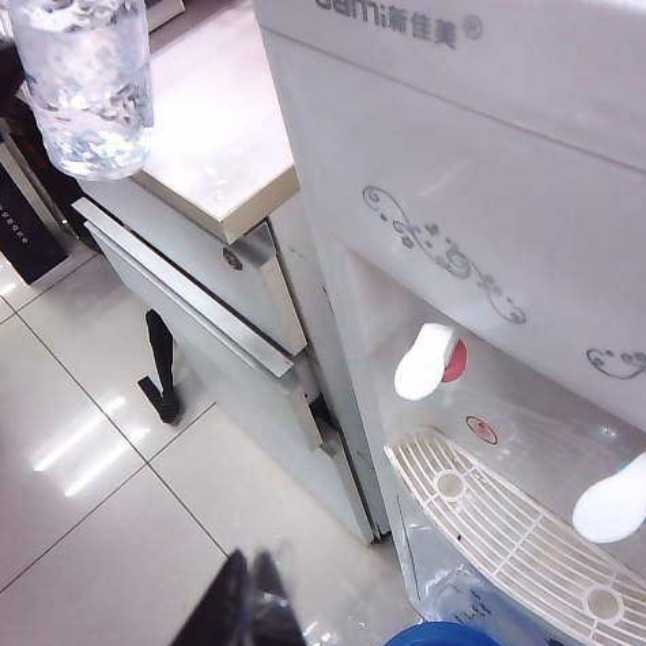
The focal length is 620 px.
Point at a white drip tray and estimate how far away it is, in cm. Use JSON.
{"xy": [518, 544], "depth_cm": 42.5}
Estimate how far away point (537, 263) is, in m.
0.208
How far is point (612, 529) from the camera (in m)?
0.217
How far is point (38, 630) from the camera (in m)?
1.158
